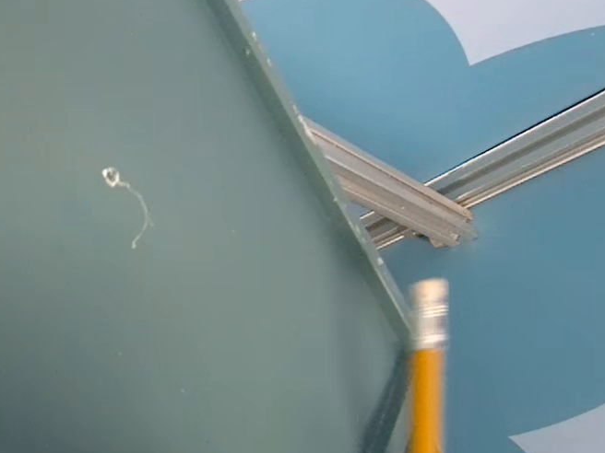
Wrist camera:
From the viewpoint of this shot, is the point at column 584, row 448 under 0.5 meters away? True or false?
False
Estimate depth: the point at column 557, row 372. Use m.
0.738 meters
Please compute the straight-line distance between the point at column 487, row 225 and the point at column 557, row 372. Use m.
0.161 meters
